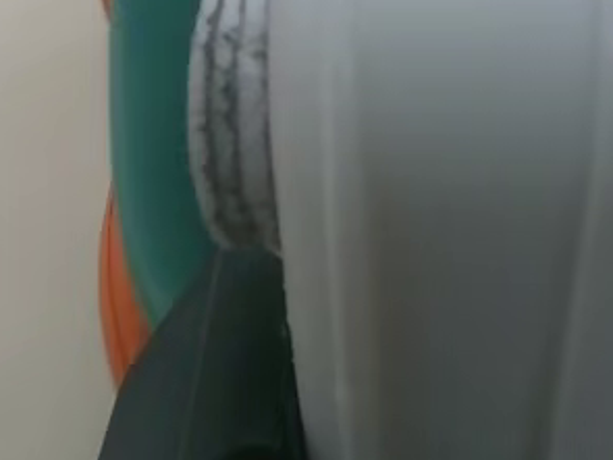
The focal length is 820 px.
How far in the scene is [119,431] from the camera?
0.205 feet

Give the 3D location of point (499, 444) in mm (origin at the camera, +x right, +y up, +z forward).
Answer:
(13, -15, 58)

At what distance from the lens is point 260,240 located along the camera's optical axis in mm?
65

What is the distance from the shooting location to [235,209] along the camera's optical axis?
2.48 inches

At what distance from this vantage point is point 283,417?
0.061 m

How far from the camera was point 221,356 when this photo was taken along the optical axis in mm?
65

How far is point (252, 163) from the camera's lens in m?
0.061

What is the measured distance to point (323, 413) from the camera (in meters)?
0.059

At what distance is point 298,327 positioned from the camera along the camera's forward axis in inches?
2.33

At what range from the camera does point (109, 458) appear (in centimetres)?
6.1
